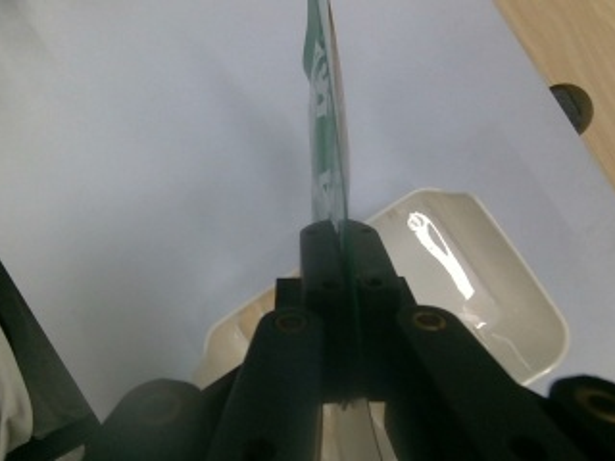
[request] Please tell me the depth of point 45,348 as seen from the camera.
[A] 509mm
[B] 1067mm
[reply] A
[request] Estimate the camera's range to point 304,367.
[A] 103mm
[B] 62mm
[reply] B
[request] Could you estimate how far point 97,148 is from the camera?
[A] 182mm
[B] 381mm
[C] 87mm
[D] 42mm
[reply] B
[request] From the viewpoint of this shot, is point 293,70 under 700mm away?
[A] No
[B] Yes
[reply] B
